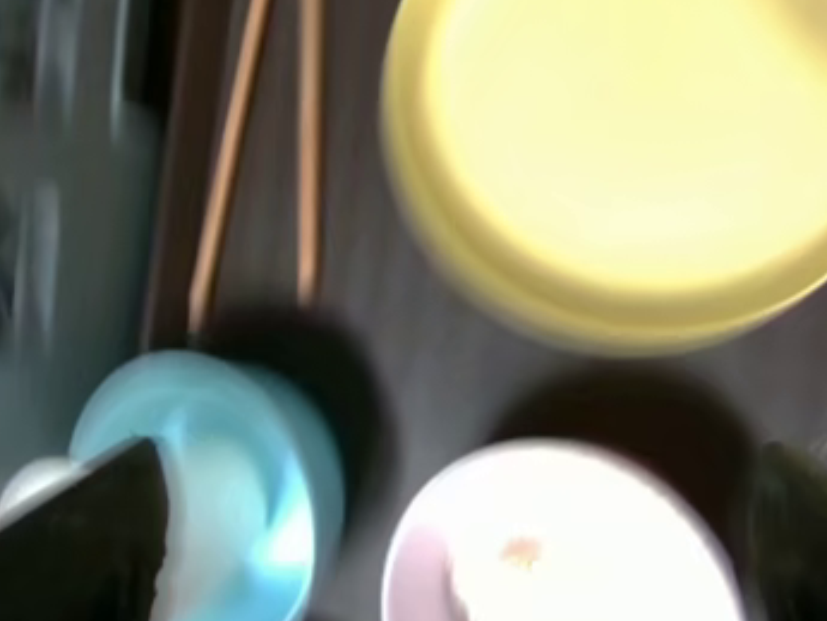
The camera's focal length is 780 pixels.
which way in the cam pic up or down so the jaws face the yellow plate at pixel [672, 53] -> Head up to aim at the yellow plate.
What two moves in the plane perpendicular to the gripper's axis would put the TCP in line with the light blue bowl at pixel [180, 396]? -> It's 11.2cm left and 12.7cm down in the gripper's frame.
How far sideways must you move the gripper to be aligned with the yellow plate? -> Best guess: 7.9cm right.
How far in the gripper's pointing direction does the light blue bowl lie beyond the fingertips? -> 18.9cm forward.
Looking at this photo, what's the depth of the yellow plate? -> About 27.9cm from the camera.
